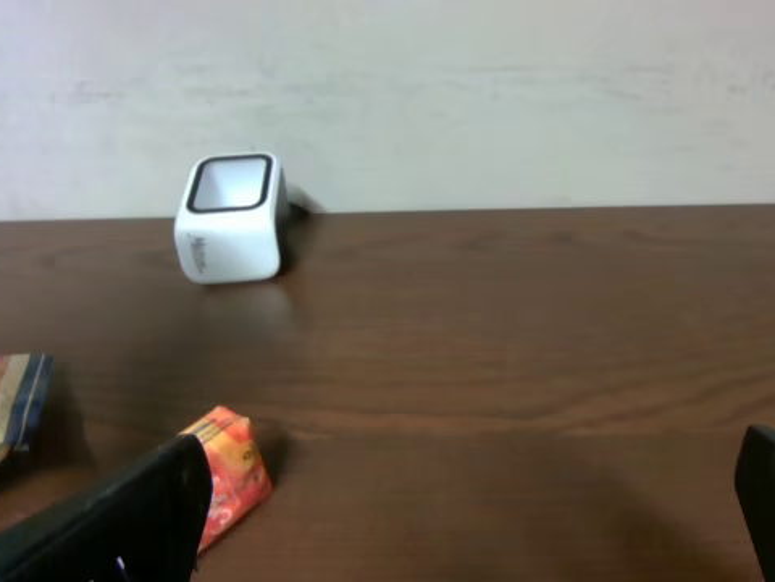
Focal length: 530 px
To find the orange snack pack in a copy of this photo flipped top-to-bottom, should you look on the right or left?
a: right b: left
b
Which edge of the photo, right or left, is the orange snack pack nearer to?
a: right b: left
b
